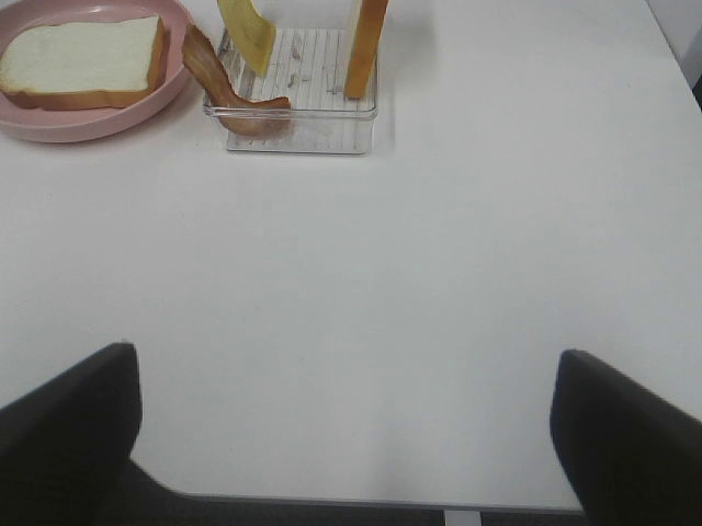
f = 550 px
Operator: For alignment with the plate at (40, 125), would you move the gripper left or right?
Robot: left
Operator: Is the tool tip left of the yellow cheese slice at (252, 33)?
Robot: No.
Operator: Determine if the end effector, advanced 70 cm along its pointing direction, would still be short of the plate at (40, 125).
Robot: No.
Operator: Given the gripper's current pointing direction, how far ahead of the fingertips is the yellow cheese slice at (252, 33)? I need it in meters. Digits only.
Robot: 0.43
